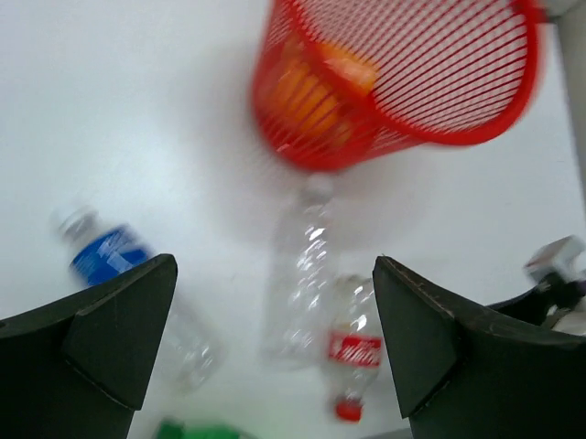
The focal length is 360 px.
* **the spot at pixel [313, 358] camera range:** 423 millimeters.
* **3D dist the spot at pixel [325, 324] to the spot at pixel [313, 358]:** 42 millimeters.
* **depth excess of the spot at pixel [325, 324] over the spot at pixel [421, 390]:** 338 millimeters.
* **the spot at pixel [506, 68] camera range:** 343 millimeters.
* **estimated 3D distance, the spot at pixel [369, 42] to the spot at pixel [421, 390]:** 449 millimeters.
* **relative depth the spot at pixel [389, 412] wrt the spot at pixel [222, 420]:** 67 millimeters.
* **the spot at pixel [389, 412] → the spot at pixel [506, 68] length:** 410 millimeters.
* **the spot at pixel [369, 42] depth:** 447 millimeters.
